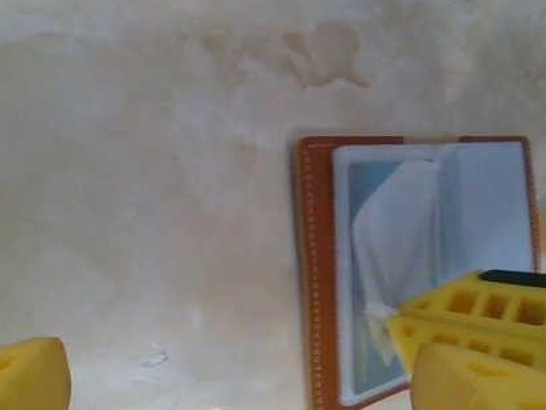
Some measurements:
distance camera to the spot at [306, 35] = 0.197 m
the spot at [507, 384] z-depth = 0.078 m
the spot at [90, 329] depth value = 0.144 m
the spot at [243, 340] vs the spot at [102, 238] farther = The spot at [243, 340]
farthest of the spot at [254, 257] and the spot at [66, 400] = The spot at [254, 257]
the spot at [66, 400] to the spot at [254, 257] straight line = 0.093 m
